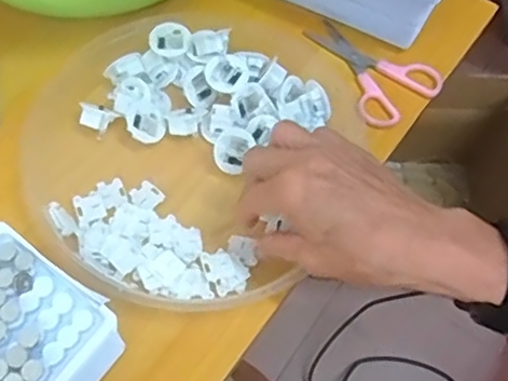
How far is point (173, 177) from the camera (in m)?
0.44
